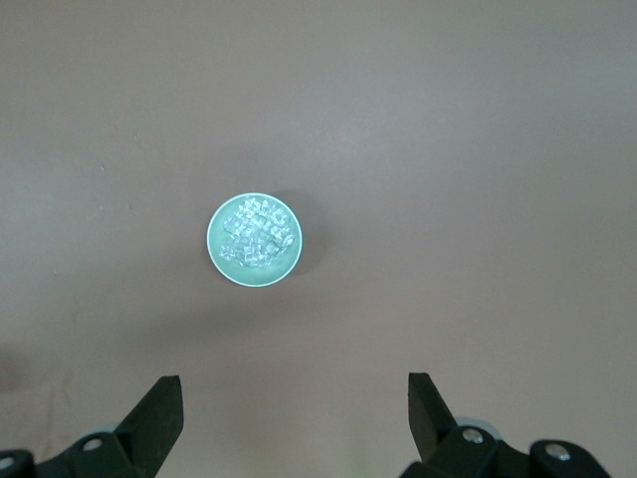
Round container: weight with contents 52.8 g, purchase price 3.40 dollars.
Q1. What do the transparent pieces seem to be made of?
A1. Clear plastic, glass or ice

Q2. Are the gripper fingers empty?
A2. Yes, they are empty.

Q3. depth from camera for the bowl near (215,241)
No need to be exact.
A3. 555 mm.

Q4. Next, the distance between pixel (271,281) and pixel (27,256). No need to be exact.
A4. It's about 381 mm.

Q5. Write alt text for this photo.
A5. A small pale green bowl of clear, shiny pieces sits on a plain greyish surface in front of two black gripper fingers.

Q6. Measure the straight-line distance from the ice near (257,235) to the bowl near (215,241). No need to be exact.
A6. roughly 60 mm

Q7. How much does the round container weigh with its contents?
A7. 52.8 g

